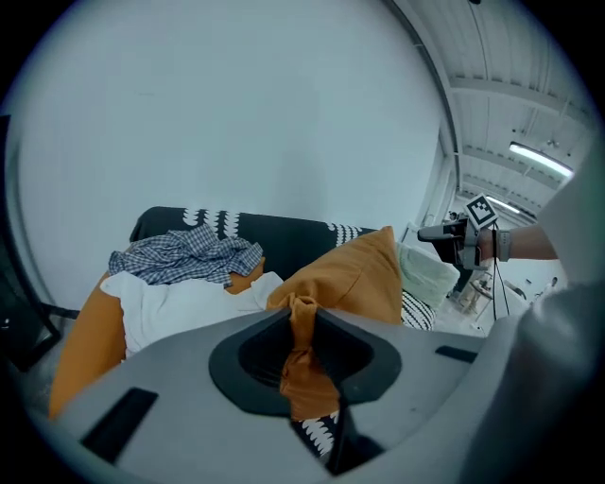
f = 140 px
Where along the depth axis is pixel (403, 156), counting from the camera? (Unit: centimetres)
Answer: 90 centimetres.
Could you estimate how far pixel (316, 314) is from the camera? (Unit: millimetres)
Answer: 98 millimetres.
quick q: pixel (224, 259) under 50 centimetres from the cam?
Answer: Yes.
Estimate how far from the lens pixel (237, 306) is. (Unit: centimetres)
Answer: 33 centimetres.
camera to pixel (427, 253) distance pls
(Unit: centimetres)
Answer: 85 centimetres.
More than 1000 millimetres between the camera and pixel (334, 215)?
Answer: No.
